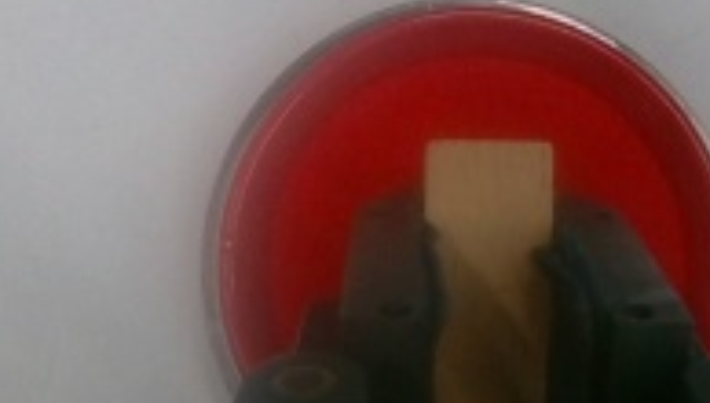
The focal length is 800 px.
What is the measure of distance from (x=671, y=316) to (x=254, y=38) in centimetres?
8.4

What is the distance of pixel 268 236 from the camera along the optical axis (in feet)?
0.384

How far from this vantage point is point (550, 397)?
0.286ft

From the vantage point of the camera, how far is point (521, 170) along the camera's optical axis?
0.091 meters

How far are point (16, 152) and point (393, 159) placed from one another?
0.060 metres

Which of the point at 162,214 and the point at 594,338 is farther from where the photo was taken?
the point at 162,214

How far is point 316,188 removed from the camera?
118 mm

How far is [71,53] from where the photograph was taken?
0.132 meters

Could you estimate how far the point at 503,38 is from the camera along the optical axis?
11.8 cm

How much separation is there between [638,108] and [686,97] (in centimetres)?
2.1

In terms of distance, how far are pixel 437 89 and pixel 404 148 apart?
0.010 m

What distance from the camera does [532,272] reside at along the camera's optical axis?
9.1 cm

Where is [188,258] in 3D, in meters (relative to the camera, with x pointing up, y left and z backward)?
(-0.009, 0.026, -0.128)

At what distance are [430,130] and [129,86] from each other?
0.161ft

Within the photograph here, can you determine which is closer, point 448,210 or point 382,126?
point 448,210

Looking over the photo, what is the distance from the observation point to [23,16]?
132mm

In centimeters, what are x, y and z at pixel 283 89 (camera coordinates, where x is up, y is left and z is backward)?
(1.6, 1.0, -11.7)

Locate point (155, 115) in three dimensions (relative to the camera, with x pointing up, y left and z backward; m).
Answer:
(0.014, 0.031, -0.131)

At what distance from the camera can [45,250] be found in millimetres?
128

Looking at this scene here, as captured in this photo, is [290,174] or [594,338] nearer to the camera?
[594,338]

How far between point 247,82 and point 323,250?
0.032 meters
